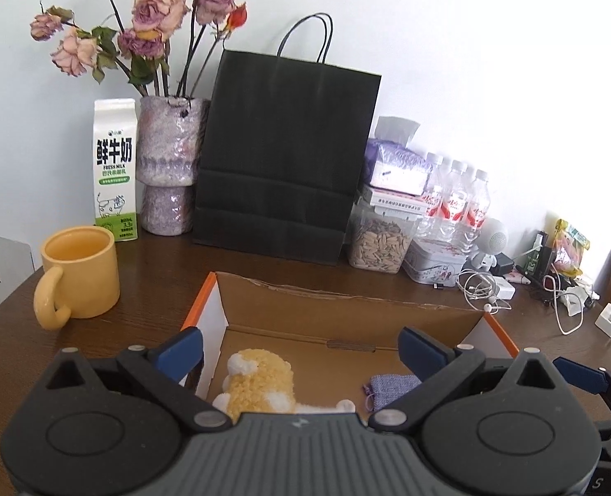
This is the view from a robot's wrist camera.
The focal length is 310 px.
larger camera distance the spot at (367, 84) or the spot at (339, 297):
the spot at (367, 84)
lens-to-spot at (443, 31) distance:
0.466 m
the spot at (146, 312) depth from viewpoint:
0.322 m
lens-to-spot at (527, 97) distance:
0.519 m
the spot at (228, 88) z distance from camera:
0.420 m
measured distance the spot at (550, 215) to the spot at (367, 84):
0.639 m
